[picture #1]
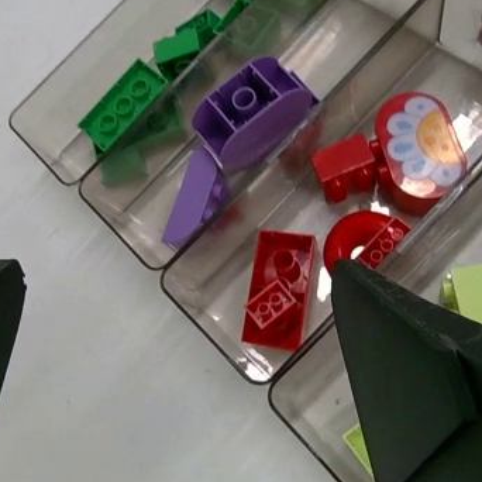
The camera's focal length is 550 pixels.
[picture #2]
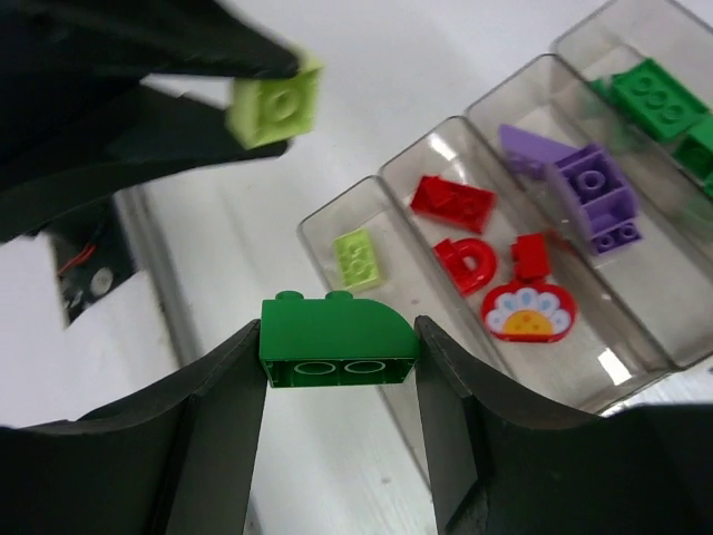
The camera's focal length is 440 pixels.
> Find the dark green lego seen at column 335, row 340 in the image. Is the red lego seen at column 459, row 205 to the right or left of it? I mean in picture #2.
right
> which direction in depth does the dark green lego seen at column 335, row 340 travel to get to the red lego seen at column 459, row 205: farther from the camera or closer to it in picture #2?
farther
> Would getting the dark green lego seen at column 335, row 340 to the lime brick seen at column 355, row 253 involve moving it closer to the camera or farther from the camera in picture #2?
farther
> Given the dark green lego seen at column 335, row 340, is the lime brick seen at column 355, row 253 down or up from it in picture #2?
up
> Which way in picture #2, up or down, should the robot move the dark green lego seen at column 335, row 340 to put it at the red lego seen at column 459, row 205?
up
